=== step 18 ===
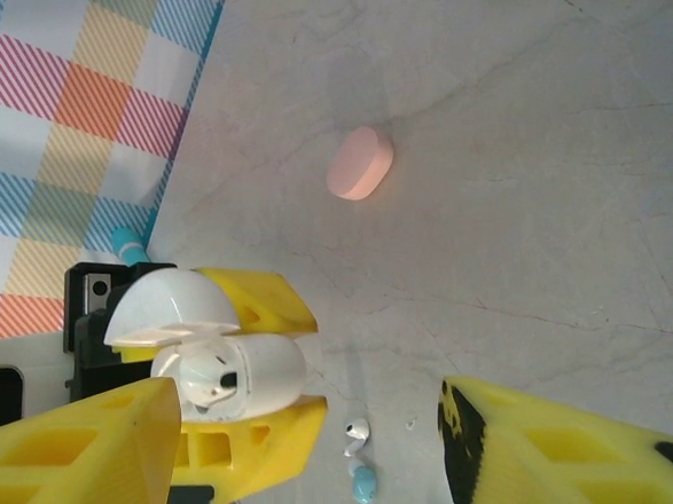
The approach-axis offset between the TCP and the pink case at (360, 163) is 0.26 m.
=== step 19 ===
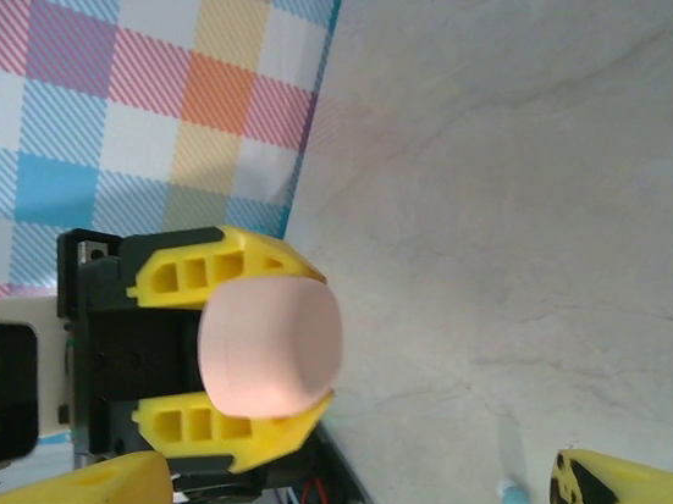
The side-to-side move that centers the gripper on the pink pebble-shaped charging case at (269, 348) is 0.02 m left.
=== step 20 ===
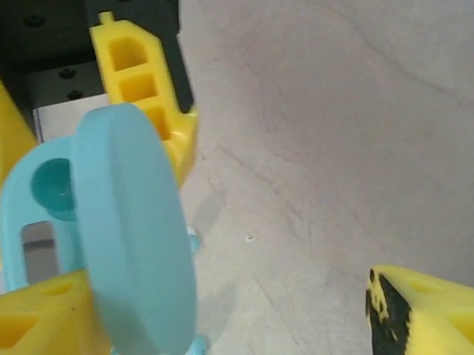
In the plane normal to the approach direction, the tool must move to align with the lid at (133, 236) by 0.02 m left and 0.02 m up.
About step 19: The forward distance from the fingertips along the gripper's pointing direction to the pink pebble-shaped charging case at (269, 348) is 0.04 m.
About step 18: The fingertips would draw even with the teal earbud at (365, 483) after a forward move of 0.13 m.
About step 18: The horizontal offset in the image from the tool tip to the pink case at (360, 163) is 0.04 m right.
